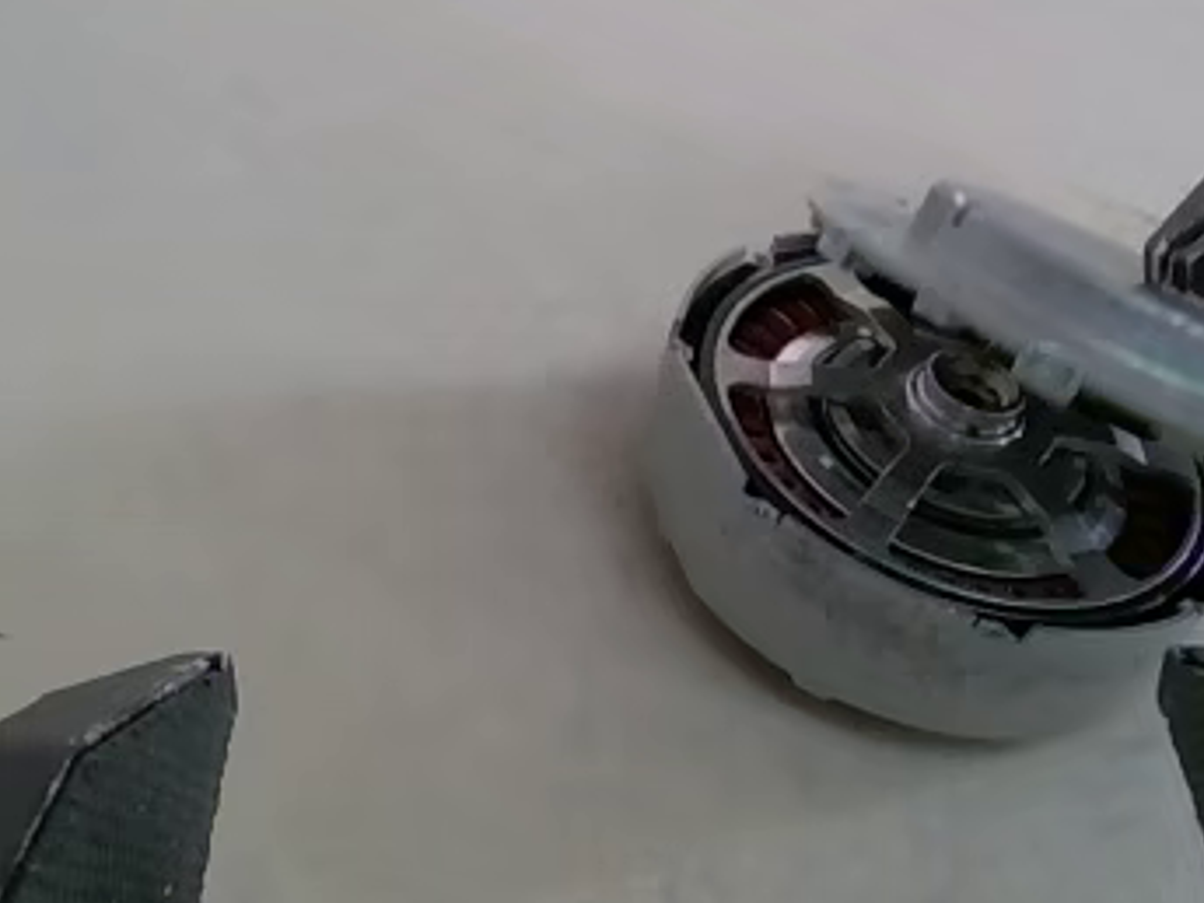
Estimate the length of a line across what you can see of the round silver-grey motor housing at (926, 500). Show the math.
Physical span ≈ 5.7 cm
Endpoints: (822, 694), (1005, 355)
Span in pixels = √((1005 − 822)² + (694 − 355)²) = 385 px
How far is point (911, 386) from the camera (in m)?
0.20
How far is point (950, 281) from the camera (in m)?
0.20
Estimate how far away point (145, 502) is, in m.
0.19
